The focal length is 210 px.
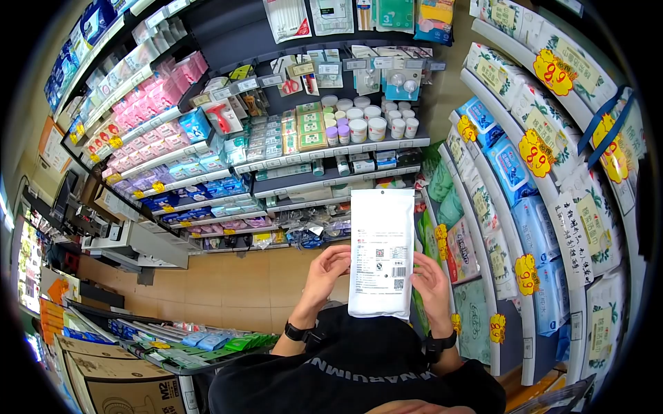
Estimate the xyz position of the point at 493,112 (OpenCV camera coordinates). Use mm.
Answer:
(417, -236, 376)

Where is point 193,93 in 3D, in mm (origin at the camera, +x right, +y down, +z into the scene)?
(-518, -434, 620)

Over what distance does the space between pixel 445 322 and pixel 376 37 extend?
3.091 ft

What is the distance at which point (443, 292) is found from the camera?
1.164ft

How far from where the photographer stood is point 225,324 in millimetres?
1510

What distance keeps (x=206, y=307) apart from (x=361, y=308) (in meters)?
1.81

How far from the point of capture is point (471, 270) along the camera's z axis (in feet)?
2.06

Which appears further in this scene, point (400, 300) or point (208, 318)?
point (208, 318)

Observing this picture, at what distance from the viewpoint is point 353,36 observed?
62.2 centimetres

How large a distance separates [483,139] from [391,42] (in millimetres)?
521

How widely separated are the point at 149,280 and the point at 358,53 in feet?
8.93

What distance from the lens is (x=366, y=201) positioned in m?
0.46

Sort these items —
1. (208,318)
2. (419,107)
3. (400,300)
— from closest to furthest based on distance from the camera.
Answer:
(400,300)
(419,107)
(208,318)

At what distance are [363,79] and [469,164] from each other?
50.0 centimetres

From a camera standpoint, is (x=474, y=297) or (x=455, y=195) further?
(x=455, y=195)

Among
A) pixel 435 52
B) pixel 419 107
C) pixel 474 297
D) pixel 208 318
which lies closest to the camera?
pixel 474 297

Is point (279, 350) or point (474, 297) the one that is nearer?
point (279, 350)

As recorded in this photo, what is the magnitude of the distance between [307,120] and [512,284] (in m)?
0.99

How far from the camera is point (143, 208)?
1.10 metres

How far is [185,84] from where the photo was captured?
0.56m

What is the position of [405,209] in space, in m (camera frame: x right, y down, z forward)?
(0.169, 0.006, 0.442)

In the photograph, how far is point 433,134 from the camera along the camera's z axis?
104.9 centimetres

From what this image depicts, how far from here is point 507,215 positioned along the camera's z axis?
1.335 ft
